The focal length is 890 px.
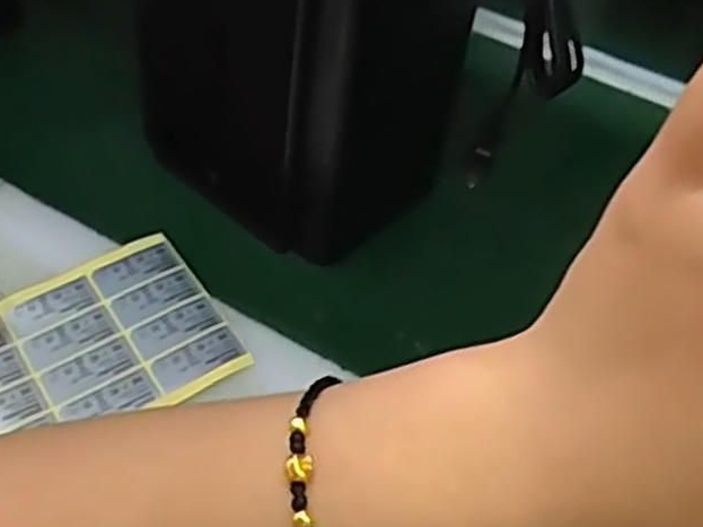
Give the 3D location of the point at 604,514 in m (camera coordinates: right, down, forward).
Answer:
(0.052, 0.051, 0.185)

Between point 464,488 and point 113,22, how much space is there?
20.62 inches

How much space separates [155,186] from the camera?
2.105 feet

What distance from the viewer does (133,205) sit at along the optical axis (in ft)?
2.13

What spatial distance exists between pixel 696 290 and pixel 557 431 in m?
0.04

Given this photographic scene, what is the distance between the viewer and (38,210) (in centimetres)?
57.9

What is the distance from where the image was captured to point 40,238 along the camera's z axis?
0.57 m

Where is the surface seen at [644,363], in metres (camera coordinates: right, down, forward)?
(0.056, 0.019, 0.173)

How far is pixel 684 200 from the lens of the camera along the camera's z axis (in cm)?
16.3

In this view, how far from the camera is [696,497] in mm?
172

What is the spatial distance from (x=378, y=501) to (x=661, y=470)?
62mm

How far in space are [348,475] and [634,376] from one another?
0.07 m

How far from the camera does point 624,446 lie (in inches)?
7.03

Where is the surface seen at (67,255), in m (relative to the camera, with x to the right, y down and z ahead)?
(-0.182, -0.005, 0.559)

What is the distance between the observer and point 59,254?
0.56m

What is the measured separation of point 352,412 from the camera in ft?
0.71
